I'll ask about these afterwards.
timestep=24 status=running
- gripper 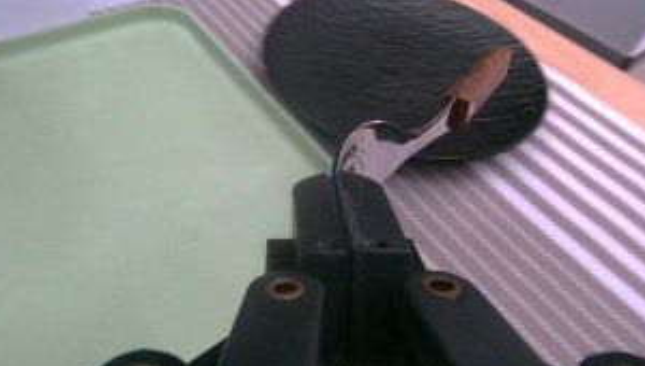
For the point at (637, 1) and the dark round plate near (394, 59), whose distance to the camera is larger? point at (637, 1)
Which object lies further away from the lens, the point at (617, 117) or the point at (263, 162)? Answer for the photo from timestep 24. point at (617, 117)
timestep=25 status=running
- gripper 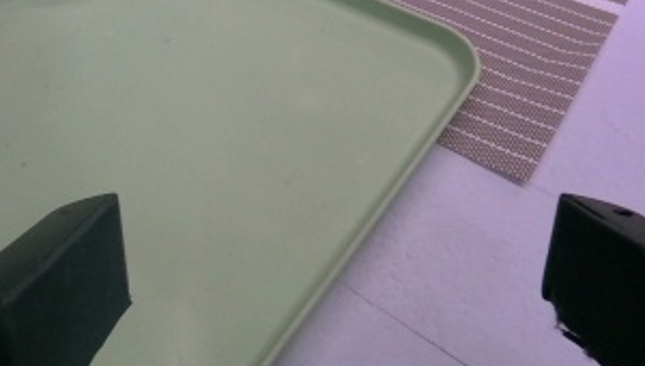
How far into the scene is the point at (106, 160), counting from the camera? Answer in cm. 22.6
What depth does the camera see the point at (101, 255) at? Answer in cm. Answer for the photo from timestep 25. 7.8
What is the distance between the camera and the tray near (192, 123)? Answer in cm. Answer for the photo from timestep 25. 23.9
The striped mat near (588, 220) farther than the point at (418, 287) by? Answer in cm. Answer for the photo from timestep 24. 22.2
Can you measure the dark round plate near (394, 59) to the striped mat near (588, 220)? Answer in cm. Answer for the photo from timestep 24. 17.5
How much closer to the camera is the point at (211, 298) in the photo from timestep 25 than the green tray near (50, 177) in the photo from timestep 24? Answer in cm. 7.1
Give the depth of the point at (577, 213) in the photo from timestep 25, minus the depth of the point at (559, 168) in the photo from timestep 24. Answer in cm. -23.4
